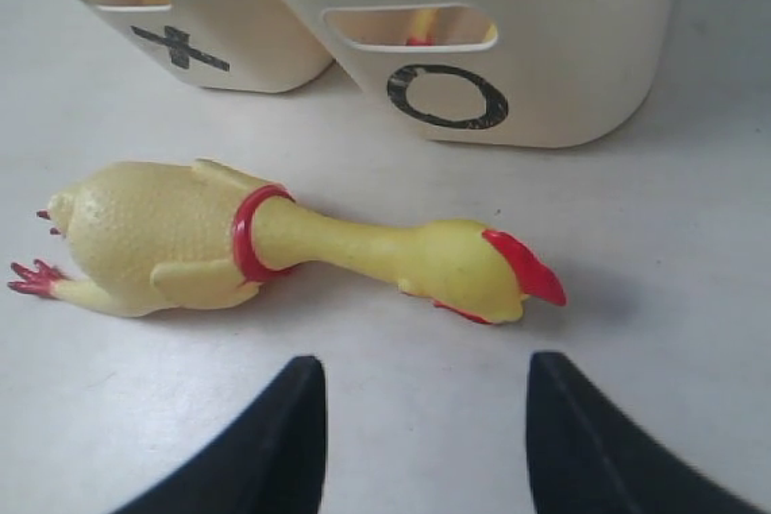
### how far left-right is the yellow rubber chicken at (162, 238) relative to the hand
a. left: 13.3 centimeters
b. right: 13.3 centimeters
a.

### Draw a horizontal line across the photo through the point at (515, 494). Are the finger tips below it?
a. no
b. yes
a.

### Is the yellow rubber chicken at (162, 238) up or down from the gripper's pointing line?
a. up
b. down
b.

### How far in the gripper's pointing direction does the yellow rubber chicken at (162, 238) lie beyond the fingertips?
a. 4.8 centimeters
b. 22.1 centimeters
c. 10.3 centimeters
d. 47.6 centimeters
b.

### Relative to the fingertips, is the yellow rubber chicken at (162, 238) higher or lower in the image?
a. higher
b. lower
a.

